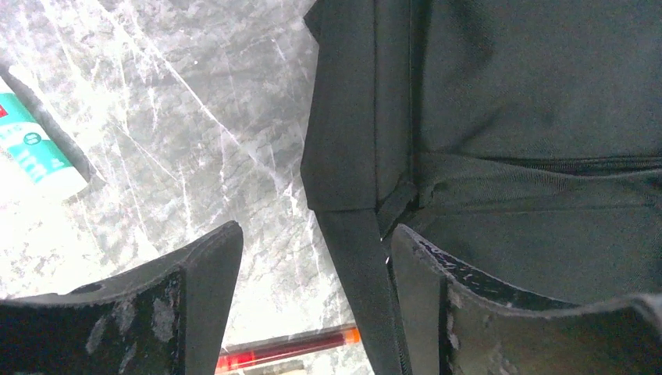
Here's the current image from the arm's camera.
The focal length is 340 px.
Q: I need the distance from the fingertips to the teal-labelled tube @ (34, 152). Answer in a sentence.
A: From the end effector fingertips to the teal-labelled tube @ (34, 152) it is 16.0 cm.
